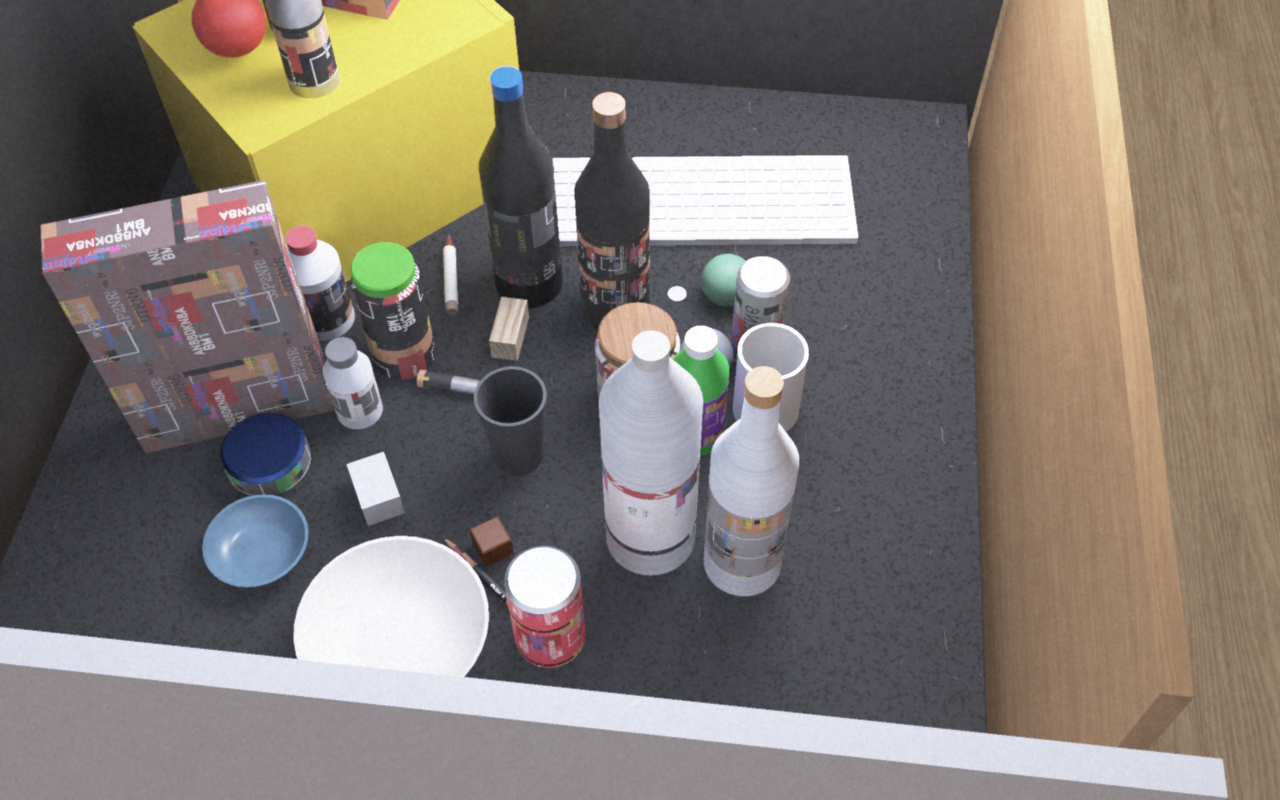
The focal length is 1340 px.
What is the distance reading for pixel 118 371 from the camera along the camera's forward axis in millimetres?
1274

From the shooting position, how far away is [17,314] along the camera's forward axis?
1.395m

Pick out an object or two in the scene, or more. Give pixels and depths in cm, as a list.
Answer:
- bottle (751, 492): 113.5 cm

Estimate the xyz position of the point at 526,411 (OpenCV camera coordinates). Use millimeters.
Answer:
(-115, 12, 1358)

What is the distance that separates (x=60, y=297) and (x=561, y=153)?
0.645 metres

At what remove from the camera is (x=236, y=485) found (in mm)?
1346

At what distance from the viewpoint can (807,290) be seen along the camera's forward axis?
1504 mm

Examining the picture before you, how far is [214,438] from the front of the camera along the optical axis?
139.6 cm

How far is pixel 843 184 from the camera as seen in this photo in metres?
1.573

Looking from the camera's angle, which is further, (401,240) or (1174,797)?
(401,240)

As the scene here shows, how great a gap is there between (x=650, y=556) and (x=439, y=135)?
1.719ft

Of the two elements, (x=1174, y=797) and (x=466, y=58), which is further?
(x=466, y=58)

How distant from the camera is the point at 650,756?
28.39 inches

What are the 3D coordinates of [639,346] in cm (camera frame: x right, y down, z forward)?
(0.0, -4.3, 107.2)

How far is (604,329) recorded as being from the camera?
1337 millimetres

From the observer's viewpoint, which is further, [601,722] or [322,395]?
[322,395]

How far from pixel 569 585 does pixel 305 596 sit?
264 millimetres

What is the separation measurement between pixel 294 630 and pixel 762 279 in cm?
56.0
